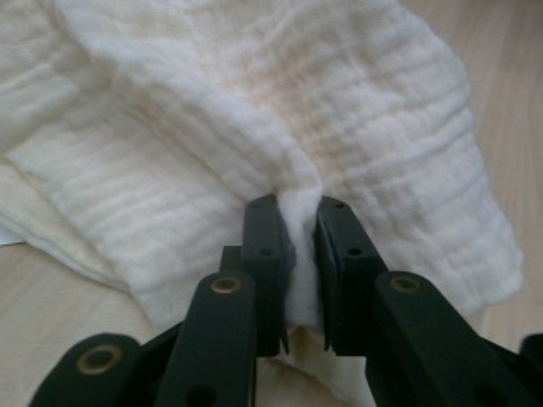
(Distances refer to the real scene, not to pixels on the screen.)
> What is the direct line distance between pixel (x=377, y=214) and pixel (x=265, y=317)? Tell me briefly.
5.2 cm or so.
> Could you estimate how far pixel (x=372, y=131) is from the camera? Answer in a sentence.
I'd say 12.9 cm.
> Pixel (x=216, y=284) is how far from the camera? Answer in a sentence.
I'd say 7.2 cm.
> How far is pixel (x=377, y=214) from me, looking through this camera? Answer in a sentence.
It's roughly 11.3 cm from the lens.
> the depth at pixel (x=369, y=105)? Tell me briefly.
Looks like 13.6 cm.
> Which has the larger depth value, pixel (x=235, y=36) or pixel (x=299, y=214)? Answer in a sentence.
I think pixel (x=235, y=36).
